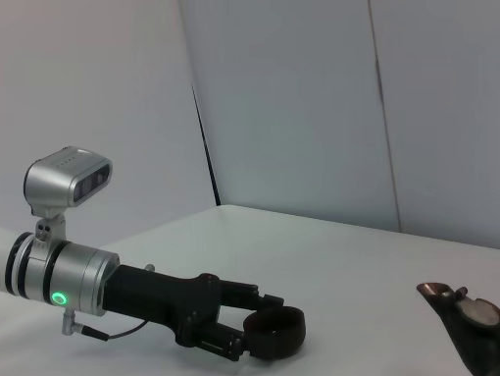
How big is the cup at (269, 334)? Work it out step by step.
True size ≈ 5.0 cm
Endpoints: (244, 337), (305, 330)
Size in the image = √((305 - 244)² + (337 - 330)²) = 61 px
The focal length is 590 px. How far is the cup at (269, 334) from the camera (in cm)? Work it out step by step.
Depth = focal length · true size / size in the image = 590 · 5.0 / 61 = 48.4 cm
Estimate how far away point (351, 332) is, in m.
0.51
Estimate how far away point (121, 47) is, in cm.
89.5
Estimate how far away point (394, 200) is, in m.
0.72
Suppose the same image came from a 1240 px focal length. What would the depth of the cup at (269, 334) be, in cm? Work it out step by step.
Depth = focal length · true size / size in the image = 1240 · 5.0 / 61 = 101.6 cm
